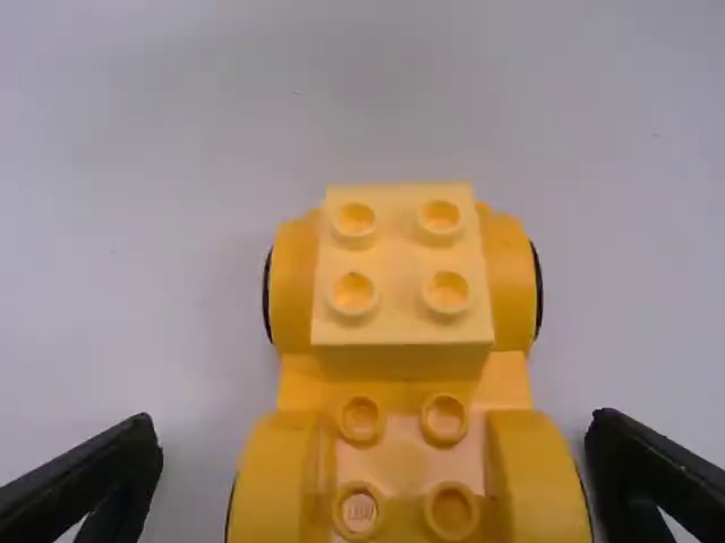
[request] What's the spacing between the jaw tips and the pale yellow block @ [402, 266] in centimetres?
[reply] 3.8
